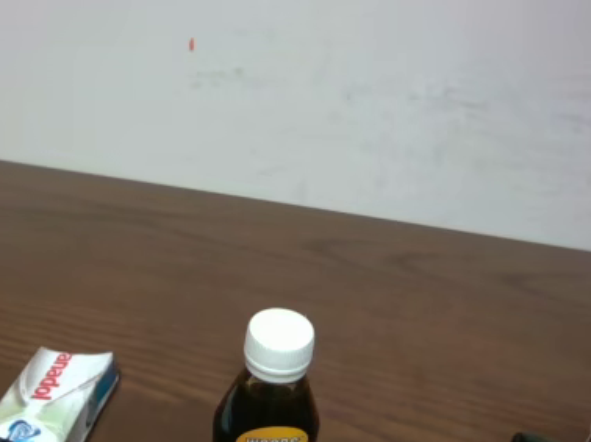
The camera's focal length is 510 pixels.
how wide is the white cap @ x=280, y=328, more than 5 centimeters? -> no
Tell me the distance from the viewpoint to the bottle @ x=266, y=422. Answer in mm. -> Depth: 232 millimeters.
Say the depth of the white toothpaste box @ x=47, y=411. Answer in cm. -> Depth: 27.3 centimeters.
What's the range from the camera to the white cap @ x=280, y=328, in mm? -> 221 millimeters, roughly.
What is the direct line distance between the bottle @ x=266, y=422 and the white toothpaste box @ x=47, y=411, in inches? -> Roughly 4.9 inches in a straight line.
